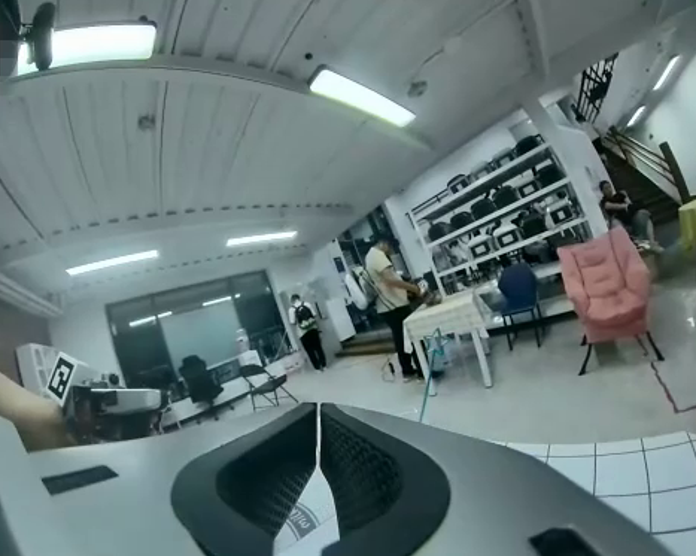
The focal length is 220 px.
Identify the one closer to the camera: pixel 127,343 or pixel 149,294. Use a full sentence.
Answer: Of pixel 149,294 and pixel 127,343, the one nearer the lens is pixel 127,343.
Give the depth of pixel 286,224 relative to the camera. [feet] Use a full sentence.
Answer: Measured from the camera, pixel 286,224 is 13.1 ft away.
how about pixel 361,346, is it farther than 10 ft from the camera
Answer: yes
